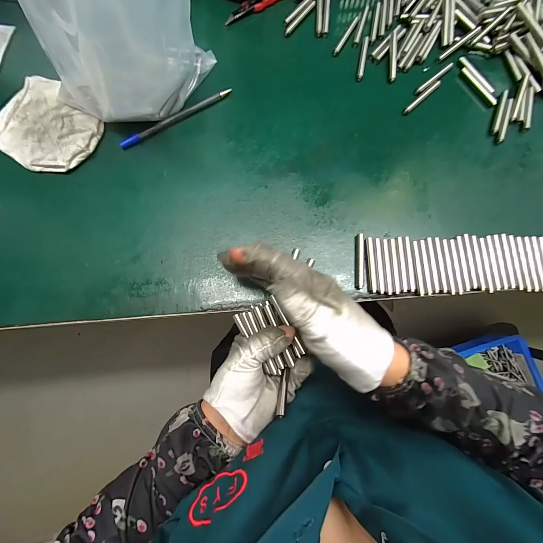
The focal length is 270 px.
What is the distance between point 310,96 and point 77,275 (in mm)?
333

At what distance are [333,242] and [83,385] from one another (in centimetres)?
205.6

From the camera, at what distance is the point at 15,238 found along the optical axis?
0.968 ft

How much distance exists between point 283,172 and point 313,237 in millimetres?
82

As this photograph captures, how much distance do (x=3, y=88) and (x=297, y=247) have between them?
1.337ft

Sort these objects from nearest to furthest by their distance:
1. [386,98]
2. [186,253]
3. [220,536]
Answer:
[220,536]
[186,253]
[386,98]

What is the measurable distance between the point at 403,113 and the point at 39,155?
0.42 metres

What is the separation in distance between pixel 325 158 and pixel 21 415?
2.01 metres

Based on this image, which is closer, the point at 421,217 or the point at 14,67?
the point at 421,217

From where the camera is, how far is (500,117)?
31.8cm

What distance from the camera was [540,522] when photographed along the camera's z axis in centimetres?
15.8

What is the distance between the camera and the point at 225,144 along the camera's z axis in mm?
315

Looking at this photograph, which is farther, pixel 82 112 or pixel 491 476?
pixel 82 112

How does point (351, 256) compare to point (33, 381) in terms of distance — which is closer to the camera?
point (351, 256)

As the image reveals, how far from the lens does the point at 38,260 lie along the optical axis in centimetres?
29.1

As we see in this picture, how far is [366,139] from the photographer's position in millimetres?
318

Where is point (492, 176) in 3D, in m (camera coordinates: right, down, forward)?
(0.253, -0.109, 0.313)

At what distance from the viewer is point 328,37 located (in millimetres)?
342

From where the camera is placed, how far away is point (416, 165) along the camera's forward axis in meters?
0.31

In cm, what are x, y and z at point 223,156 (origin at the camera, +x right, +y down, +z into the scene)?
(-5.5, -13.1, 31.3)

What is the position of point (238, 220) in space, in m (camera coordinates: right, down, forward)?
(-0.036, -0.056, 0.298)

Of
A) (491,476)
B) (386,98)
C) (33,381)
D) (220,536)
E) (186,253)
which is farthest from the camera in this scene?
(33,381)

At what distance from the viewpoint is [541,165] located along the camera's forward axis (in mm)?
314
